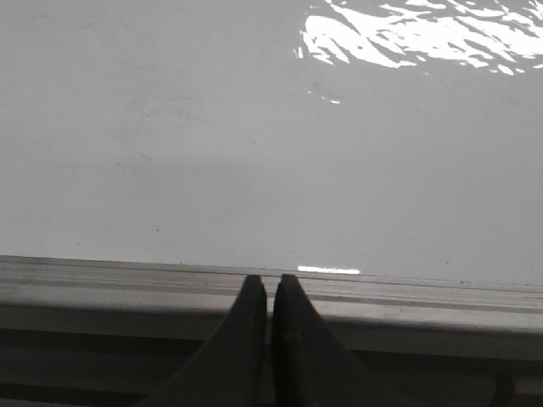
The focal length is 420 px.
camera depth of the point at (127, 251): 7.3 inches
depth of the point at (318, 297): 7.0 inches
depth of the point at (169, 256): 7.3 inches
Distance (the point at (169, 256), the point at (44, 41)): 4.6 inches
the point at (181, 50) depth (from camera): 7.7 inches
